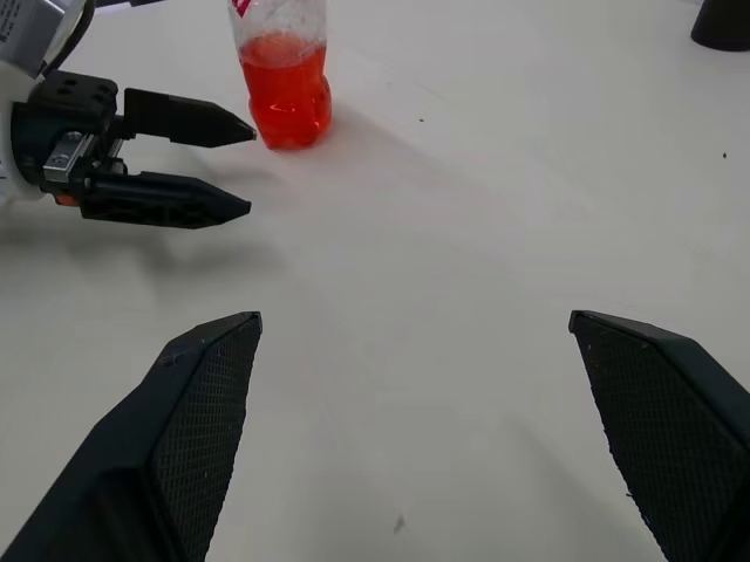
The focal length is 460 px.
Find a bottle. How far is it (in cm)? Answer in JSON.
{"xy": [279, 34], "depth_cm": 28.7}
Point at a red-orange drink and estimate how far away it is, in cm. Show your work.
Location: (283, 64)
Edge pixels: (281, 33), (293, 148)
Size in pixels = sqrt((293 - 281)^2 + (148 - 33)^2) = 116 px
Actual size: about 7.7 cm
Depth = focal length * actual size / size in pixels = 460 * 7.7 / 116 = 30.5 cm
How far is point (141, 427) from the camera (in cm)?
6.1
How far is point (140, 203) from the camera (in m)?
0.225
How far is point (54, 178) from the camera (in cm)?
21.4
